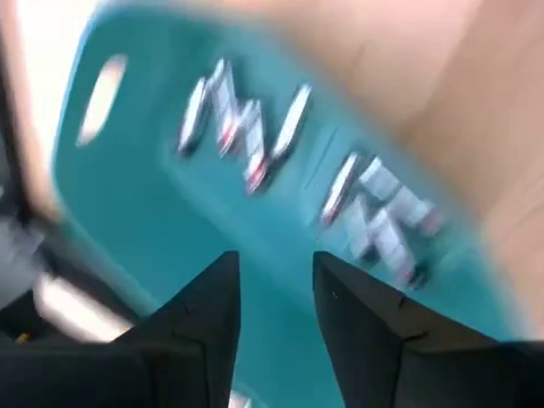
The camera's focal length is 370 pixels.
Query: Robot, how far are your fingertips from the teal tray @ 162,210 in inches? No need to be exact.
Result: ~6 inches
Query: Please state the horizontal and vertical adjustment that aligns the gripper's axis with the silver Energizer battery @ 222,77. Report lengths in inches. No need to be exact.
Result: 1 inch left, then 2 inches up
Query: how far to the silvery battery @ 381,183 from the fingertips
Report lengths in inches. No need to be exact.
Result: ~4 inches
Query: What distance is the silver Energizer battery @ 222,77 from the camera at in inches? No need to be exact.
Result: ~8 inches
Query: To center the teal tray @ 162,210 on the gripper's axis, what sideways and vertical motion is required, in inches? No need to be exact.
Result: 2 inches left, 1 inch down
